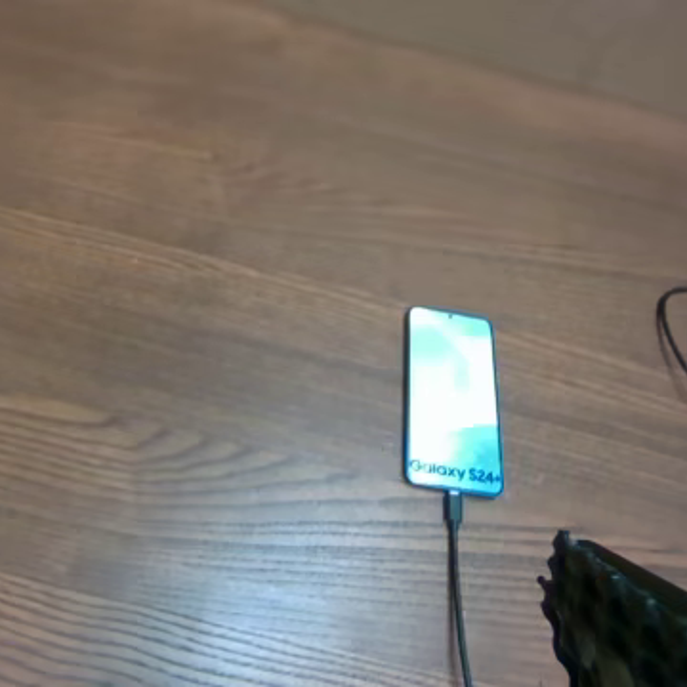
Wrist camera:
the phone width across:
8 cm
